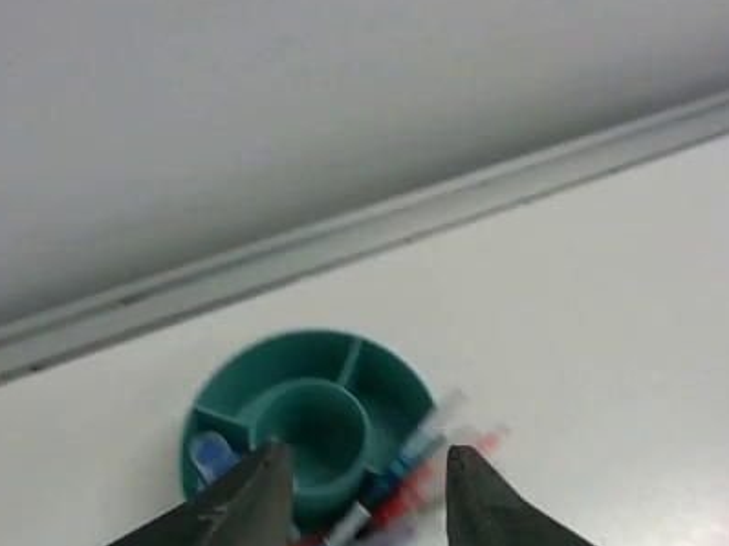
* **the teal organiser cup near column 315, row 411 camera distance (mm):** 403
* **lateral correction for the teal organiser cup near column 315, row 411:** left
